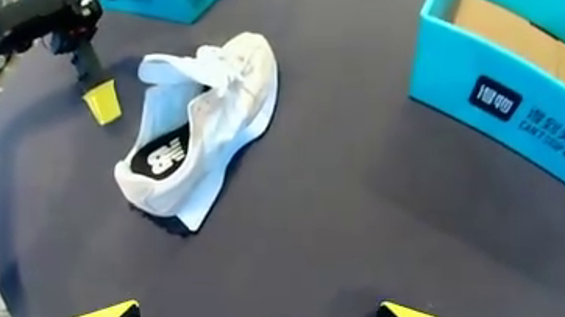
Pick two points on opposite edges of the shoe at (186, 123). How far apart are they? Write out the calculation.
Physical span ≈ 14.2 cm
Edge pixels: (142, 113), (253, 140)
Span in pixels = sqrt((253 - 142)^2 + (140 - 113)^2) = 114 px
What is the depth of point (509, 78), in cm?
25.0
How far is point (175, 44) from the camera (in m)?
0.547
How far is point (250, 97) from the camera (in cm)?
39.5
